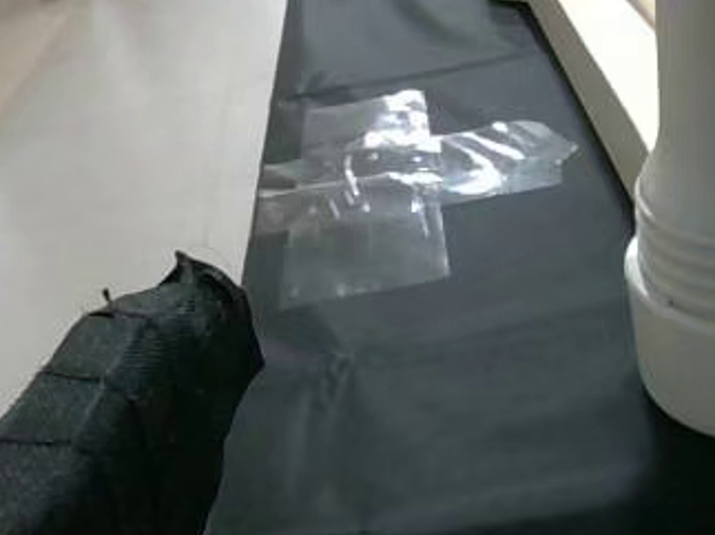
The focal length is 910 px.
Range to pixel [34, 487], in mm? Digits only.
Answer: 67
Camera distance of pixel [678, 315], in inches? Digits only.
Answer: 8.0
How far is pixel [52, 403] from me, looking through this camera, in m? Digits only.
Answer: 0.075
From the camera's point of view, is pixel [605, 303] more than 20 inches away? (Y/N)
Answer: N.
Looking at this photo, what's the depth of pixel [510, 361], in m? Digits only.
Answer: 0.256
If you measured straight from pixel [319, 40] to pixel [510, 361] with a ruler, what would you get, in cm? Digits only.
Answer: 30.9
